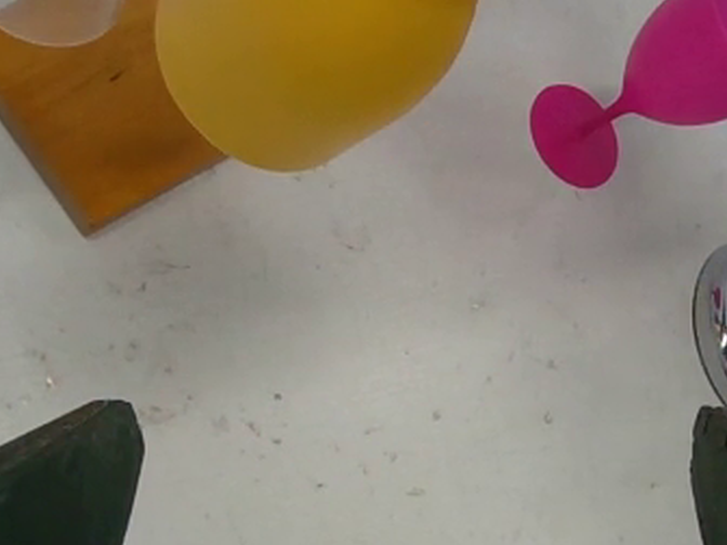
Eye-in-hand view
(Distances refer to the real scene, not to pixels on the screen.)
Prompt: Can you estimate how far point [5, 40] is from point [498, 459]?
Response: Somewhere around 13.2 inches.

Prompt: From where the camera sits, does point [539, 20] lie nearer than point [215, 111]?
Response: no

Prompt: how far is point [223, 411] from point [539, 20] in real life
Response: Approximately 14.1 inches.

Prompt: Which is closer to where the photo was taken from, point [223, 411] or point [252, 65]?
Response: Point [252, 65] is closer to the camera.

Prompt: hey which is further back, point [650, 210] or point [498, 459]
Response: Probably point [650, 210].

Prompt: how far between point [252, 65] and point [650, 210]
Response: My estimate is 17.2 inches.

